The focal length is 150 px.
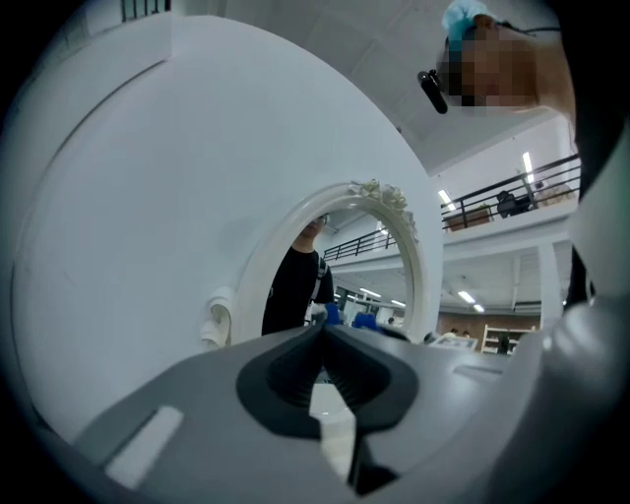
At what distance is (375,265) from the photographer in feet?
11.47

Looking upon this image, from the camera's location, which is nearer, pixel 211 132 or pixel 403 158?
pixel 211 132

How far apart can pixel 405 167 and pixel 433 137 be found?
13.249ft

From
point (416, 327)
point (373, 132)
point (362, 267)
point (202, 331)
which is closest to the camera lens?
point (202, 331)

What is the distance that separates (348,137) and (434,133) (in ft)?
14.05

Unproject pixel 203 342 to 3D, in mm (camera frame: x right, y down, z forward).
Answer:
(-211, 164, 205)

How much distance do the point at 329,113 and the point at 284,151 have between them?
0.31m

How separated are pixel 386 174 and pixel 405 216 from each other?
199mm

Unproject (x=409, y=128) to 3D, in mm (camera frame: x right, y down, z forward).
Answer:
(2388, -3262, 2864)

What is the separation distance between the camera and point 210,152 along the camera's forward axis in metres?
0.25

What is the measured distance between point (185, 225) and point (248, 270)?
15.4 centimetres

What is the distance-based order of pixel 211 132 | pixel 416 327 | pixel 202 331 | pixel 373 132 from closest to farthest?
pixel 202 331, pixel 211 132, pixel 416 327, pixel 373 132

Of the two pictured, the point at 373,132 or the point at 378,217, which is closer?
the point at 378,217

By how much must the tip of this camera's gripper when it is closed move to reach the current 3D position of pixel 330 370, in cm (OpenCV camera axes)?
(0.1, 3.8, -1.3)

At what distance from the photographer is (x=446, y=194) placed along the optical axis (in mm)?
3552

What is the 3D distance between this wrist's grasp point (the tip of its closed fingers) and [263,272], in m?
0.17

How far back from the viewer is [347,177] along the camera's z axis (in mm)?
400

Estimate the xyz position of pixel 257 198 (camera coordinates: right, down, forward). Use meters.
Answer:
(-0.128, -0.112, 0.285)

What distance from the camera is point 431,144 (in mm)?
2767

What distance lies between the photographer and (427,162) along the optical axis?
3.08 m

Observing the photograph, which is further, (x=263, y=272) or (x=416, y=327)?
(x=416, y=327)

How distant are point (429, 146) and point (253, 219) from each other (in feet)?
15.72

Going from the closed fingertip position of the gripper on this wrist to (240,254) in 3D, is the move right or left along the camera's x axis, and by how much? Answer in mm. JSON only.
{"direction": "left", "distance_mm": 155}

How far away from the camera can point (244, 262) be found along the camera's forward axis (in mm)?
261

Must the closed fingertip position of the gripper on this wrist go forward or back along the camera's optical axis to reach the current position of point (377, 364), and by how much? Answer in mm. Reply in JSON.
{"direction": "back", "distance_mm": 52}

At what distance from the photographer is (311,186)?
342 millimetres

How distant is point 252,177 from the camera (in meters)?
0.28
